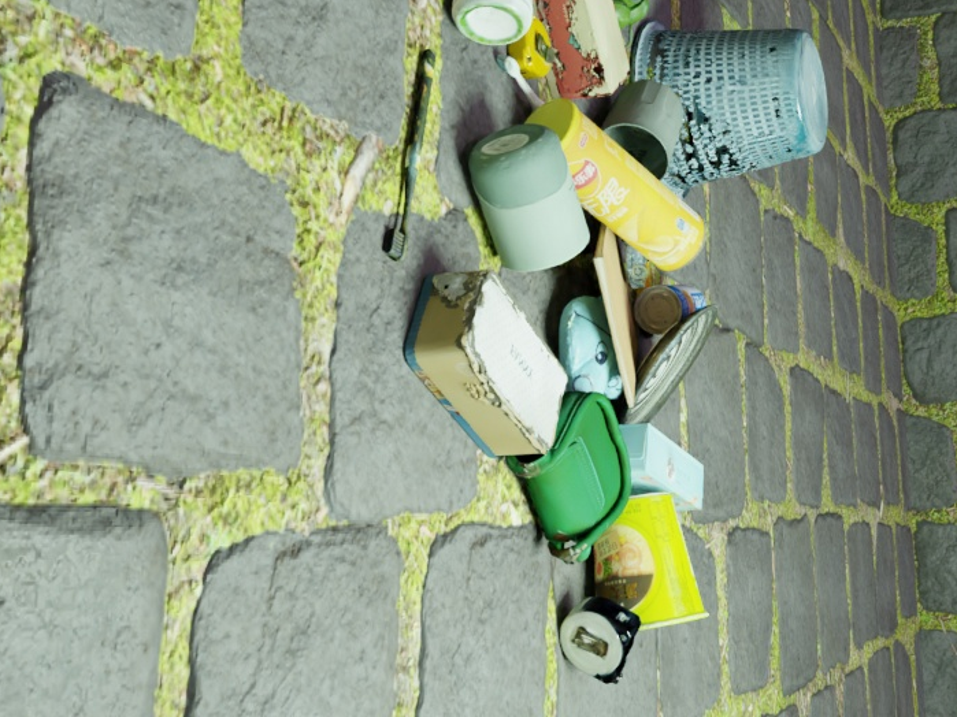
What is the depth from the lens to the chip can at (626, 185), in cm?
120.4
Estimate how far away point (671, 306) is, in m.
1.36
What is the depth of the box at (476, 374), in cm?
101.2
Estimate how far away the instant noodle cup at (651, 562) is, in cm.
121.4
